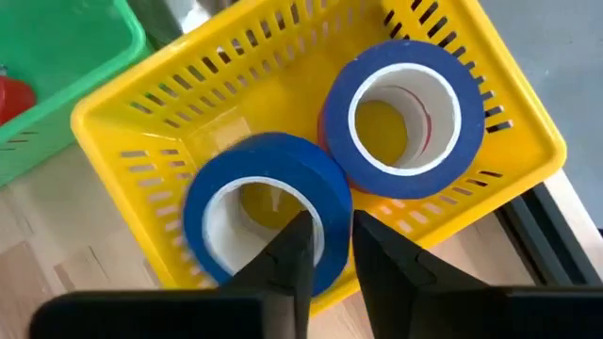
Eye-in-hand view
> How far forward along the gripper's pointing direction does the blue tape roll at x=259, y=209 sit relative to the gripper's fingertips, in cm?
4.8 cm more.
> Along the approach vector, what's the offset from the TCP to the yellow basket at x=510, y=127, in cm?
About 1.8 cm, forward only.
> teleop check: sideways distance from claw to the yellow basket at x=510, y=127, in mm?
66 mm right, approximately.
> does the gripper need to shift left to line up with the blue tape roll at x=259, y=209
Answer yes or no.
yes
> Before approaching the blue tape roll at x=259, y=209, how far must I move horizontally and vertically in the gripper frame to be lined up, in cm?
Go 3.6 cm left and 2.0 cm down.
